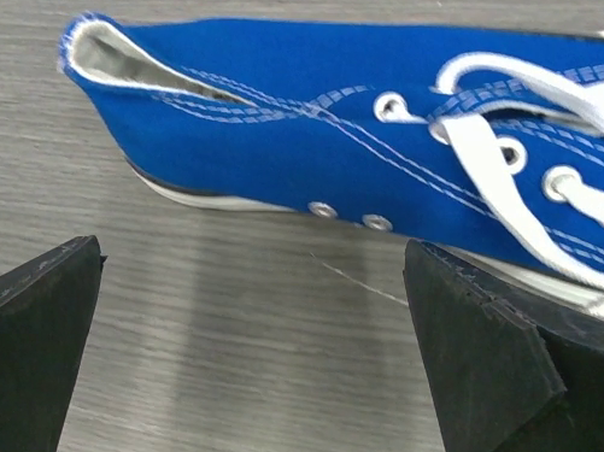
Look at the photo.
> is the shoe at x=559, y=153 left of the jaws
no
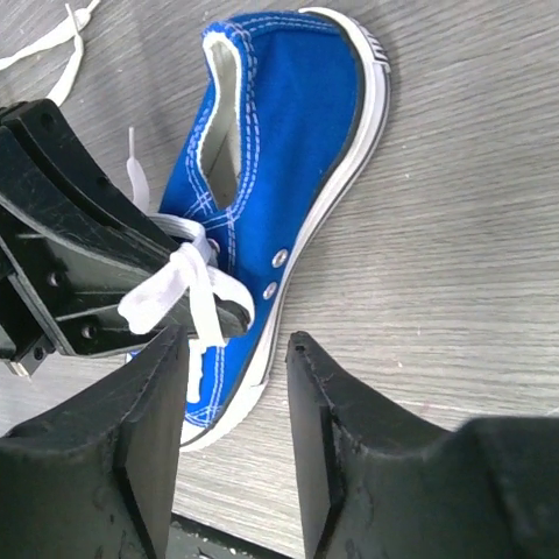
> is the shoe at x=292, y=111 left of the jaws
no
